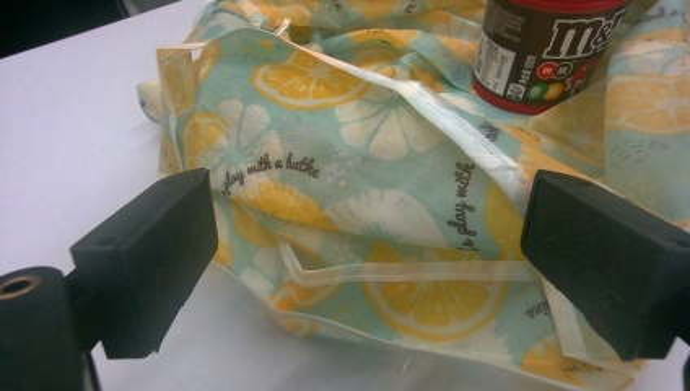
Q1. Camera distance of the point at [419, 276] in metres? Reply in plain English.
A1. The depth is 0.124 meters.

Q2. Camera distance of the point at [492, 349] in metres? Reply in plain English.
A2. The depth is 0.120 meters.

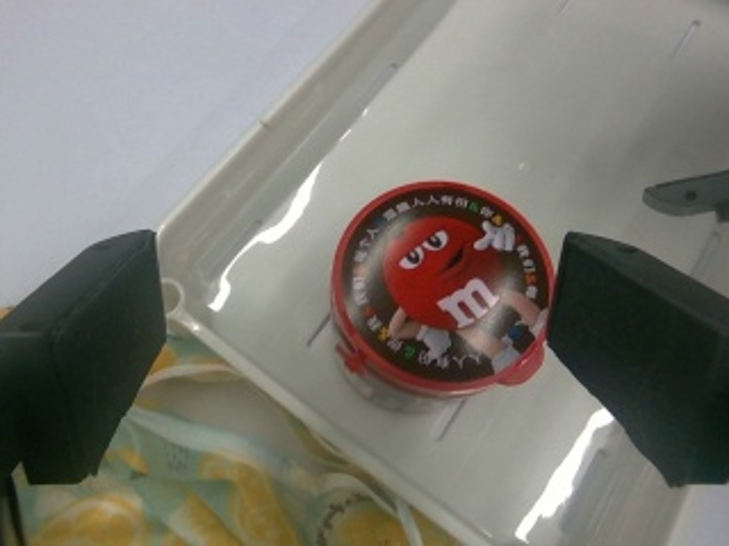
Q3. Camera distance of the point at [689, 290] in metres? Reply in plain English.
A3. The depth is 0.081 meters.

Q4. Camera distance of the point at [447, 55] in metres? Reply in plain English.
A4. The depth is 0.276 meters.

